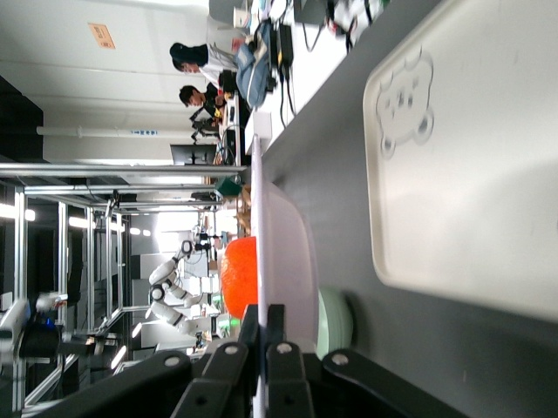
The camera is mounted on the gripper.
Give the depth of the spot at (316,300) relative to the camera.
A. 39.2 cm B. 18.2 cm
B.
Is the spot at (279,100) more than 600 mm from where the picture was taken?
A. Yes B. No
A.
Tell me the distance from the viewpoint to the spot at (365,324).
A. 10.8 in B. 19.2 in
B.
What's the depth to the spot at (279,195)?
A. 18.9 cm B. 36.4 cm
A.
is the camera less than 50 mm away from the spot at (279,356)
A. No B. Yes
A.
